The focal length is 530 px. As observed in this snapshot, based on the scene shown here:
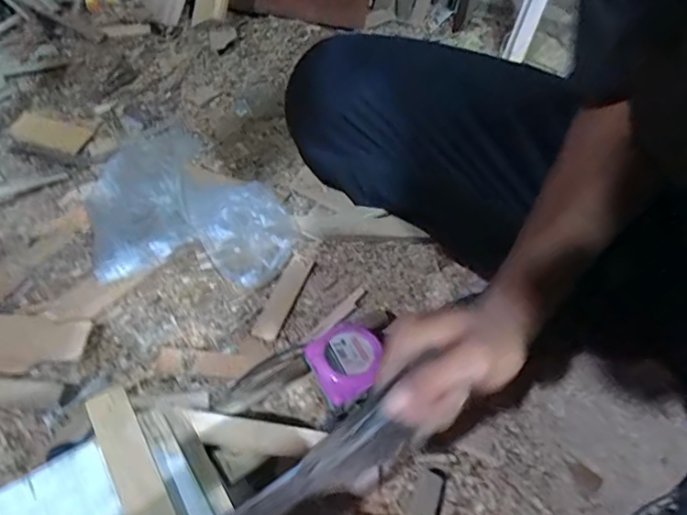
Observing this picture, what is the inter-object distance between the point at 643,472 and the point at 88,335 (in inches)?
24.79

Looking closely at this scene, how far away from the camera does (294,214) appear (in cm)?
76.0

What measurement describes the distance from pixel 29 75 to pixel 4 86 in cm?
6.3

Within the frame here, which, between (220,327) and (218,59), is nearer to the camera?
(220,327)

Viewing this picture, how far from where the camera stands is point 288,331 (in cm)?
62.8

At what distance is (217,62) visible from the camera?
103.1 cm

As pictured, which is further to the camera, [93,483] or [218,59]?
[218,59]

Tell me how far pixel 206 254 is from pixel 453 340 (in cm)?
45.3

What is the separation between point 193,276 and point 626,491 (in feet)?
1.807

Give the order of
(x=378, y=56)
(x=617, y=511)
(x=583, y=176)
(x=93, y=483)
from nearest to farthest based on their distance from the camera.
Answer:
(x=93, y=483), (x=583, y=176), (x=378, y=56), (x=617, y=511)

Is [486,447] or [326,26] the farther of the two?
[326,26]

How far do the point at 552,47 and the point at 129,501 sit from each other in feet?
3.593

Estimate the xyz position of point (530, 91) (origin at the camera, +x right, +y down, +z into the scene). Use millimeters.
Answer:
(154, -138, 443)

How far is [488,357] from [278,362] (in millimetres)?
323

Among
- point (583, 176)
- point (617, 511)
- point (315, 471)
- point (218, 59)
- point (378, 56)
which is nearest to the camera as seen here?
point (315, 471)

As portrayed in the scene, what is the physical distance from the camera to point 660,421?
594 mm

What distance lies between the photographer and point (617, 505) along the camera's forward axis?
548 millimetres

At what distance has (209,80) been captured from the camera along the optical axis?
0.997 meters

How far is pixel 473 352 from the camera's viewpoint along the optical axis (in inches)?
12.24

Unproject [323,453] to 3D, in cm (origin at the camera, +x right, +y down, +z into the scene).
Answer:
(-1.2, 11.5, 30.8)

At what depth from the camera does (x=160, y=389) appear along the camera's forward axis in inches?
22.89

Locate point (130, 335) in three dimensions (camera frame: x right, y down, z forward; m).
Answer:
(-0.258, 0.095, 0.626)

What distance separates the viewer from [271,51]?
107.9cm
